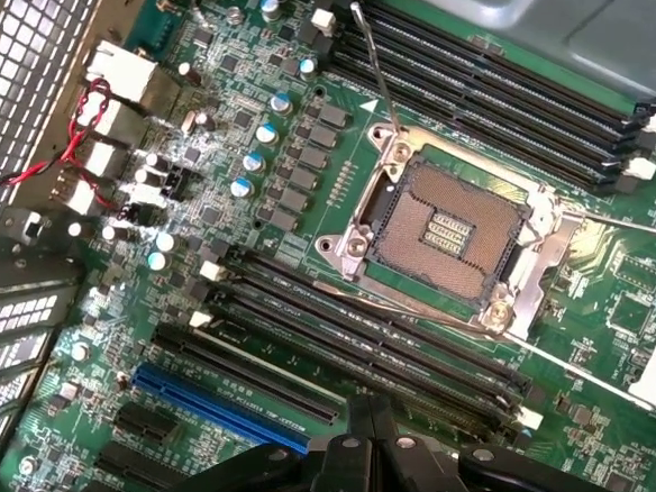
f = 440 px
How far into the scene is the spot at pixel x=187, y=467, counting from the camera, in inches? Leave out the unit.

8.1

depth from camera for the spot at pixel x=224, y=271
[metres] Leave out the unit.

0.189

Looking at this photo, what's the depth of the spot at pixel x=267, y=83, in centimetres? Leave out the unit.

20.2

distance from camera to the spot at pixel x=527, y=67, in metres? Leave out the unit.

0.196

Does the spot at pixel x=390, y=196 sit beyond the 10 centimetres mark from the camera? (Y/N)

Y

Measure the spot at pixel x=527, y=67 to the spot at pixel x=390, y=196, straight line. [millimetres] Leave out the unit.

84

